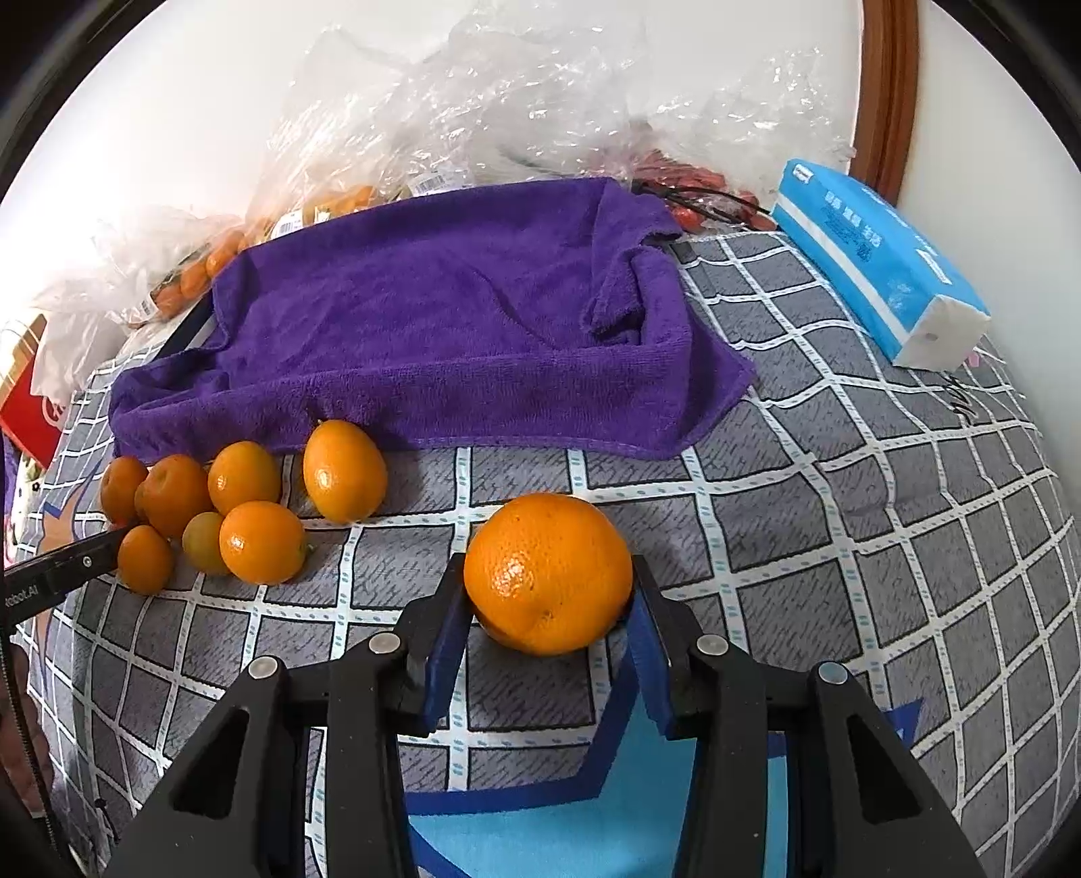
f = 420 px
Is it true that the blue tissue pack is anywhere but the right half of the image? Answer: No.
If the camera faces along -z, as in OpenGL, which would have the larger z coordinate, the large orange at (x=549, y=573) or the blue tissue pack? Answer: The large orange.
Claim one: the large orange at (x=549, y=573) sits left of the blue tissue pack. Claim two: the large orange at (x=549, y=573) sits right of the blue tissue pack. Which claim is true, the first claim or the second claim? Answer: The first claim.
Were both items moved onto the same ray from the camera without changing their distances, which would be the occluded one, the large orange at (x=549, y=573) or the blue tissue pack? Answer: The blue tissue pack.
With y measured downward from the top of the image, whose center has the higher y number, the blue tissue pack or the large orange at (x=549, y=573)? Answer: The large orange.
